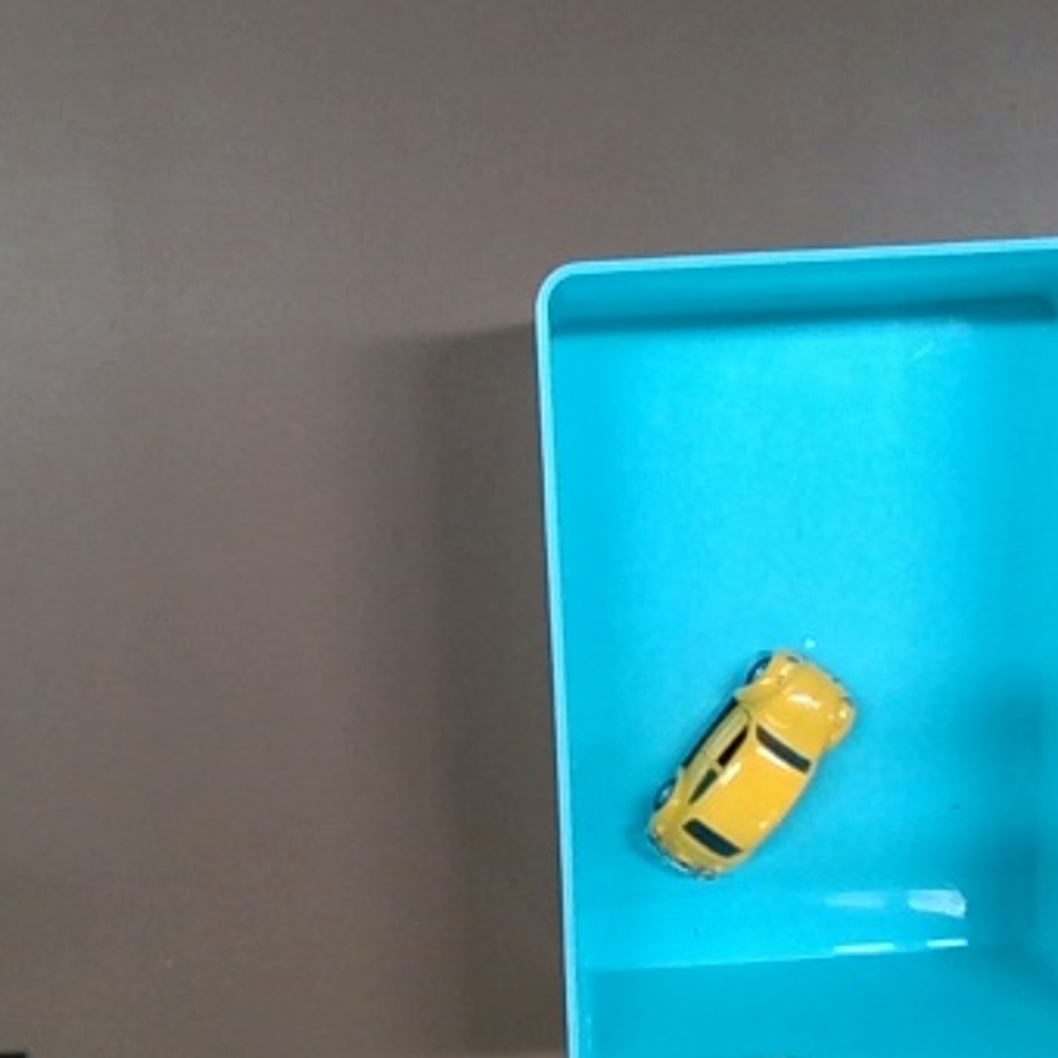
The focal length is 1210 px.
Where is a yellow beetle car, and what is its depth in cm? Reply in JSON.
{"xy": [751, 770], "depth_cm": 51.7}
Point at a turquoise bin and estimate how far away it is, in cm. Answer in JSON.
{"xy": [916, 468], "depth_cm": 53.1}
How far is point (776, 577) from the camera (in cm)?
54.0
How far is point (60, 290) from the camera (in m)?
0.51
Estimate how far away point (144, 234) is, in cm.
50.5
